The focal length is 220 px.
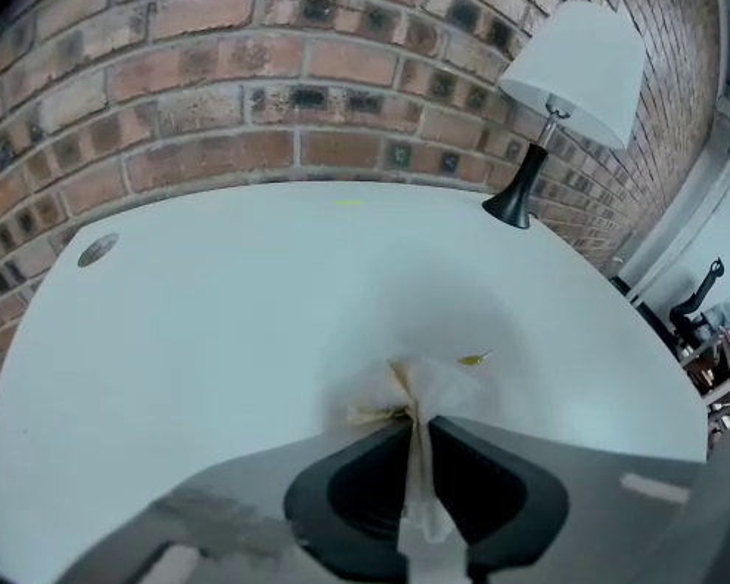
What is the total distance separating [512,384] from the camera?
0.125 metres

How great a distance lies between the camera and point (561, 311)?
0.181 meters

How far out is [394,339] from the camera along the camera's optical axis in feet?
0.481

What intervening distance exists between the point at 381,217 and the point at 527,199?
0.892 ft

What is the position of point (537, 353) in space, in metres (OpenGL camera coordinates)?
(0.139, -0.050, -0.144)

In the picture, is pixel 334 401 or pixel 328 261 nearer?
pixel 334 401

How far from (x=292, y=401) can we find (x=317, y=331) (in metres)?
0.048

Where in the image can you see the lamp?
(572,80)

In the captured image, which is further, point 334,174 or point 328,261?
point 334,174

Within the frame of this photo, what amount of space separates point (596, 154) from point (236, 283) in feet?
3.040

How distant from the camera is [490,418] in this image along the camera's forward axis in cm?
10.9

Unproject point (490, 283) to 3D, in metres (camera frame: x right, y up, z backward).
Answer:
(0.124, 0.009, -0.199)

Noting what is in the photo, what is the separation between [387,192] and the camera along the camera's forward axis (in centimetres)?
32.3

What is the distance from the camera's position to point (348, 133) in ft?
0.944

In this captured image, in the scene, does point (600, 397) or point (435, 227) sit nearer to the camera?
point (600, 397)

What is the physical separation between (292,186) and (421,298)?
0.817ft

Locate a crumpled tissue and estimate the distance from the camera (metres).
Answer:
(434, 384), 0.116 metres

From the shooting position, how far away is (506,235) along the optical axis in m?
0.288

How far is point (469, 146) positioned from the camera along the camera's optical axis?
1.122 ft
